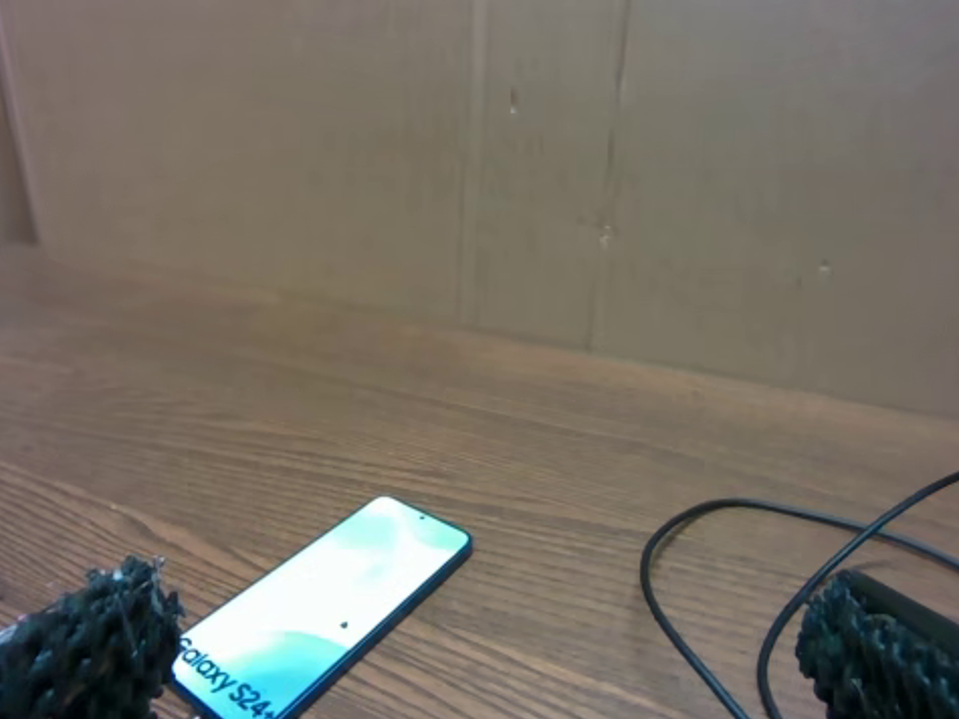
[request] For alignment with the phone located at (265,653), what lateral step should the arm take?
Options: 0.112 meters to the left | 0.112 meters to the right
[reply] 0.112 meters to the left
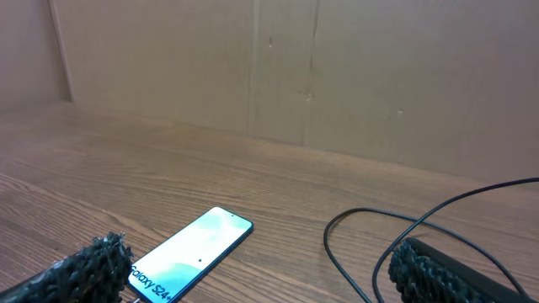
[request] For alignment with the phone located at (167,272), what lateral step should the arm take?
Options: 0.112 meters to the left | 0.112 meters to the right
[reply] 0.112 meters to the left
